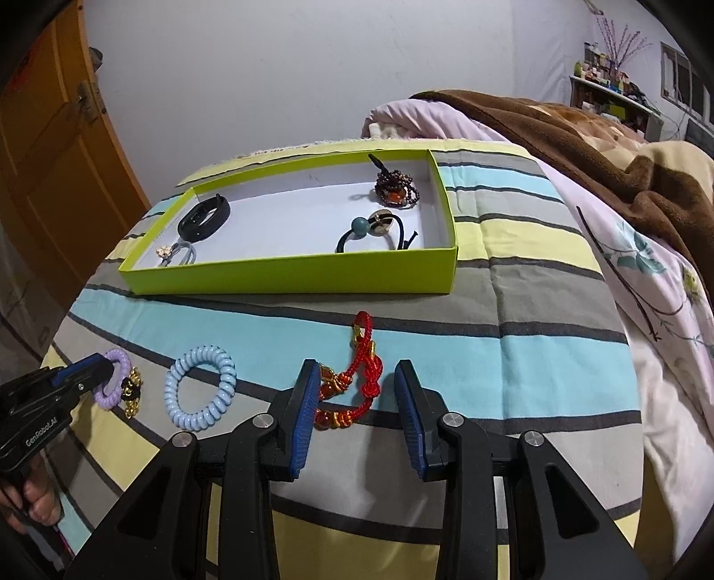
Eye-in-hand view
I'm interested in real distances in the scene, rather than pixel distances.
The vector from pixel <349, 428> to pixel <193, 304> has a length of 5.8 in.
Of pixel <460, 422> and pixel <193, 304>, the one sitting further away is pixel <193, 304>.
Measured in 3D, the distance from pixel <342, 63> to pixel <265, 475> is 53.1 in.
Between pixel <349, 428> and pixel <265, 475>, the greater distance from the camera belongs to pixel <349, 428>.
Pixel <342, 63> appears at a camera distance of 34.2 in.
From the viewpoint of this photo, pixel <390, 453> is 4.1 in away.
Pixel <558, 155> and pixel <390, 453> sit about 22.1 in from each other.
